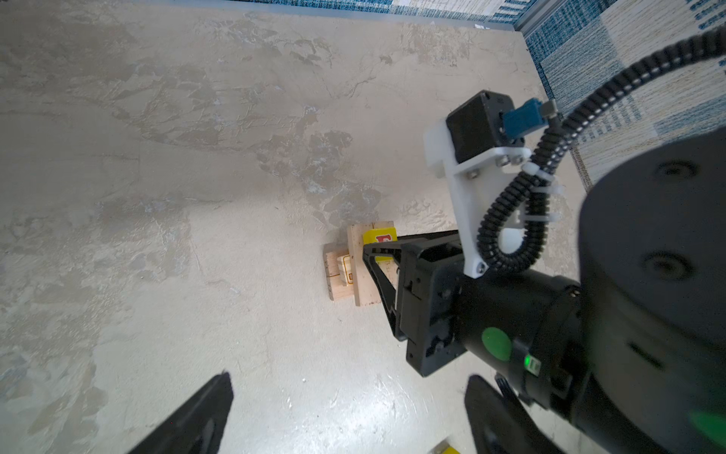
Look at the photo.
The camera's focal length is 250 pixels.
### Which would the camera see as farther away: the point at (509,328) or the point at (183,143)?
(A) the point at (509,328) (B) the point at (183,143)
B

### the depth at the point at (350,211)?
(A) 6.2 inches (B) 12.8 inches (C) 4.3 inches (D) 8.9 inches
B

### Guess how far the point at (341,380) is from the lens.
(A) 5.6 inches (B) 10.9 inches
B

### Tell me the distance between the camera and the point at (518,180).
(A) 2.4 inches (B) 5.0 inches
B

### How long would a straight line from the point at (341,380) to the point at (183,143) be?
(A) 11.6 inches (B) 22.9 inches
A

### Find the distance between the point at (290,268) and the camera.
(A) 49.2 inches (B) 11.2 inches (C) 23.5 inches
B

